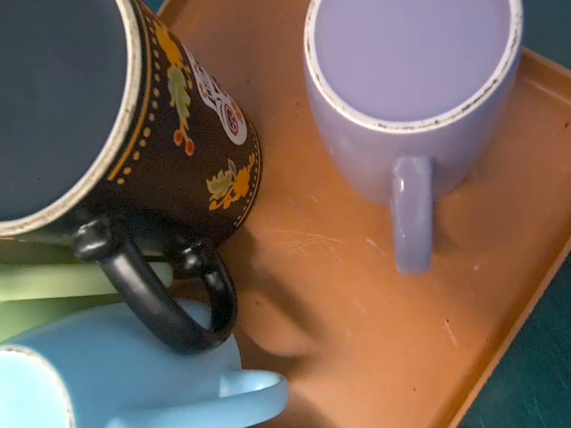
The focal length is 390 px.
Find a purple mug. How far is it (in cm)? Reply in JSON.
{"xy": [412, 37], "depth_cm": 13.3}
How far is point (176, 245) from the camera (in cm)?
19.6
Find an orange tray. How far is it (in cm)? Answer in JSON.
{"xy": [385, 347], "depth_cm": 21.0}
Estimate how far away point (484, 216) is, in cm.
20.6
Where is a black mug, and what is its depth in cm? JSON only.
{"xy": [77, 138], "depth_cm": 13.3}
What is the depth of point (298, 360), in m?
0.219
